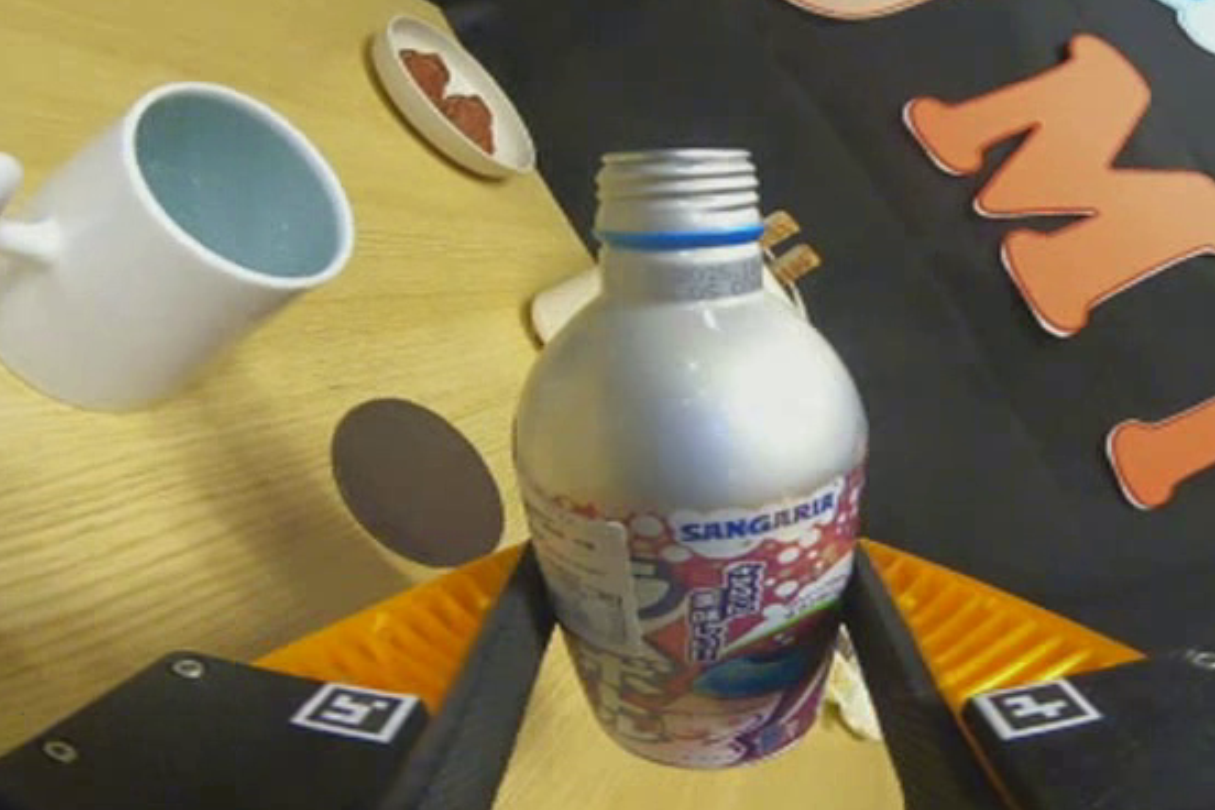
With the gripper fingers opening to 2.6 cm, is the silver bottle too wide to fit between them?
Yes
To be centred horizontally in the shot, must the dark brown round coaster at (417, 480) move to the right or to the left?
Right
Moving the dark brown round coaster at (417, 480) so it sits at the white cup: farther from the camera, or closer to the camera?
Closer
